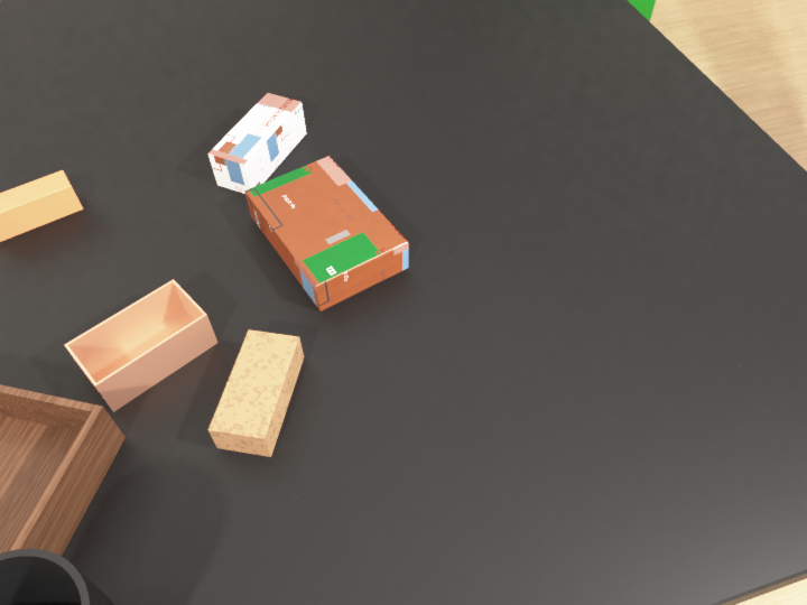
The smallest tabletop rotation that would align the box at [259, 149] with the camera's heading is 26°.
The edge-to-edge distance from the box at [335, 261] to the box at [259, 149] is 0.028 m.
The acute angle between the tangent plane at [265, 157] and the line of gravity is 0°.
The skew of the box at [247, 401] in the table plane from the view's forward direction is 12°.
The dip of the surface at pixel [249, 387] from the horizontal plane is 0°.
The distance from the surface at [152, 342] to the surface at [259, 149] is 0.229 m.
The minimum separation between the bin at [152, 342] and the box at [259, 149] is 0.154 m.
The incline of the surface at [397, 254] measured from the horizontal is 89°.
